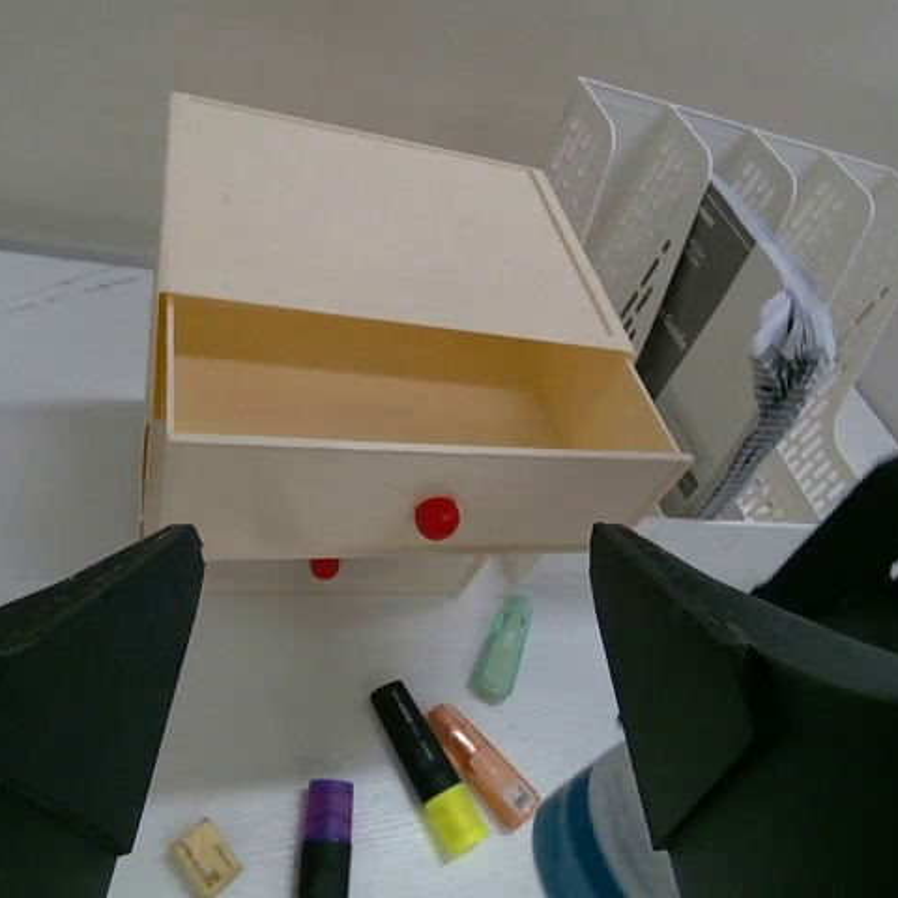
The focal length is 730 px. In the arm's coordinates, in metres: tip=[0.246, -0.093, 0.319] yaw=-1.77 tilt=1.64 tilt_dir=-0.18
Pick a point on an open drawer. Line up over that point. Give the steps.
Open drawer: at (376, 384)
Spot straight below the gripper: (219, 897)
Error right in the picture ≈ 0.027 m
Error up in the picture ≈ 0.204 m
Picture right, in the arm's axes = (cos(yaw), sin(yaw)) = (cos(-1.77), sin(-1.77)) = (-0.198, -0.980)
Picture up, in the arm's axes = (-sin(yaw), cos(yaw)) = (0.980, -0.198)
Move = error right × picture right + error up × picture up = 0.027 × (-0.198, -0.980) + 0.204 × (0.980, -0.198) = (0.195, -0.067) m
Target = tip + move = (0.246, -0.093) + (0.195, -0.067) = (0.441, -0.160) m
Distance to move = √(0.195² + (-0.067)²) = 0.206 m
Lined up before moving (within 0.02 m)? 0.206 ≥ 0.02, so no
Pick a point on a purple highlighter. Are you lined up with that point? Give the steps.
Purple highlighter: at (324, 837)
Spot straight below the gripper: (219, 897)
Error right in the picture ≈ 0.049 m
Error up in the picture ≈ 0.028 m
Picture right, in the arm's axes = (cos(yaw), sin(yaw)) = (cos(-1.77), sin(-1.77)) = (-0.198, -0.980)
Picture up, in the arm's axes = (-sin(yaw), cos(yaw)) = (0.980, -0.198)
Move = error right × picture right + error up × picture up = 0.049 × (-0.198, -0.980) + 0.028 × (0.980, -0.198) = (0.018, -0.054) m
Target = tip + move = (0.246, -0.093) + (0.018, -0.054) = (0.264, -0.147) m
Distance to move = √(0.018² + (-0.054)²) = 0.057 m
Lined up (within 0.02 m)? 0.057 ≥ 0.02, so no
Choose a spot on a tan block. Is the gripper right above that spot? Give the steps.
Tan block: at (206, 854)
Spot straight below the gripper: (219, 897)
Error right in the picture ≈ -0.010 m
Error up in the picture ≈ 0.016 m
Picture right, in the arm's axes = (cos(yaw), sin(yaw)) = (cos(-1.77), sin(-1.77)) = (-0.198, -0.980)
Picture up, in the arm's axes = (-sin(yaw), cos(yaw)) = (0.980, -0.198)
Move = error right × picture right + error up × picture up = -0.010 × (-0.198, -0.980) + 0.016 × (0.980, -0.198) = (0.018, 0.007) m
Target = tip + move = (0.246, -0.093) + (0.018, 0.007) = (0.264, -0.086) m
Distance to move = √(0.018² + 0.007²) = 0.019 m
Lined up (within 0.02 m)? 0.019 < 0.02, so yes
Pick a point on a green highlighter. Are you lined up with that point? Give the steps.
Green highlighter: at (502, 648)
Spot straight below the gripper: (219, 897)
Error right in the picture ≈ 0.165 m
Error up in the picture ≈ 0.160 m
Picture right, in the arm's axes = (cos(yaw), sin(yaw)) = (cos(-1.77), sin(-1.77)) = (-0.198, -0.980)
Picture up, in the arm's axes = (-sin(yaw), cos(yaw)) = (0.980, -0.198)
Move = error right × picture right + error up × picture up = 0.165 × (-0.198, -0.980) + 0.160 × (0.980, -0.198) = (0.124, -0.193) m
Target = tip + move = (0.246, -0.093) + (0.124, -0.193) = (0.370, -0.286) m
Distance to move = √(0.124² + (-0.193)²) = 0.229 m
Lined up (within 0.02 m)? 0.229 ≥ 0.02, so no
